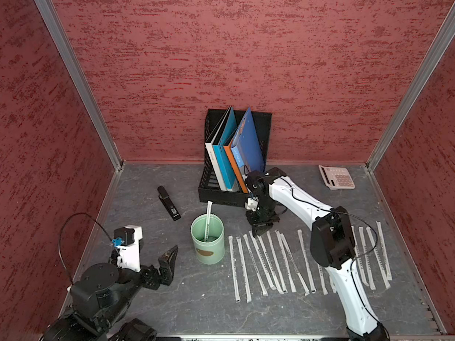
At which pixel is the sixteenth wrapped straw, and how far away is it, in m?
(257, 250), 0.959 m
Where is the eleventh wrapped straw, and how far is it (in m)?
(361, 231), 1.008 m
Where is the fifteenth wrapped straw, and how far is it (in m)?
(231, 242), 0.974 m
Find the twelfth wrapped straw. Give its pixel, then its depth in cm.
(379, 229), 101.1 cm
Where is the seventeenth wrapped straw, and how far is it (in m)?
(210, 204), 0.854 m
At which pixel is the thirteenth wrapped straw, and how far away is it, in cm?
(261, 280), 88.9 cm
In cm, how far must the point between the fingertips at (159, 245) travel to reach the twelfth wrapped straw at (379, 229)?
82.1
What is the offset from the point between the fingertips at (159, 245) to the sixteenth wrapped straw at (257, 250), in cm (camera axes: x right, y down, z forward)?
26.7, 8.5, 31.3
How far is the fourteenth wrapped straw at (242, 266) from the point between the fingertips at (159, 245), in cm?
36.9
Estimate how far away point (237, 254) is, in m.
0.946
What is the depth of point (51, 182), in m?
0.819
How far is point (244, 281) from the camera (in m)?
0.884
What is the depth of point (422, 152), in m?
0.947
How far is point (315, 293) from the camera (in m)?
0.864
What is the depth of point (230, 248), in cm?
96.1
